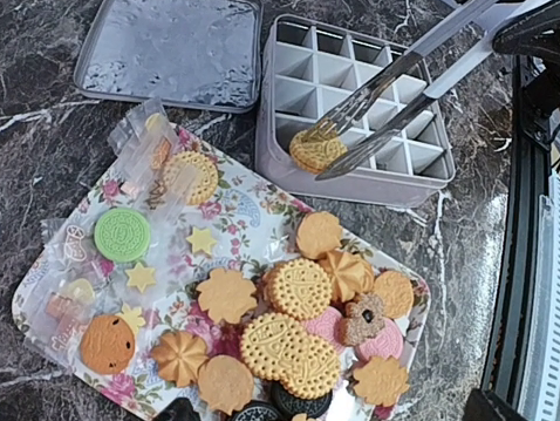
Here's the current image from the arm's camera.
To grasp the round tan cookie located at (298,291), the gripper must open about 4.9 cm.
The green round cookie located at (121,231) has a depth from the camera of 27.8 cm.
Between the brown flower cookie located at (108,343) and the round tan cookie located at (298,291), the one closer to the camera is the brown flower cookie.
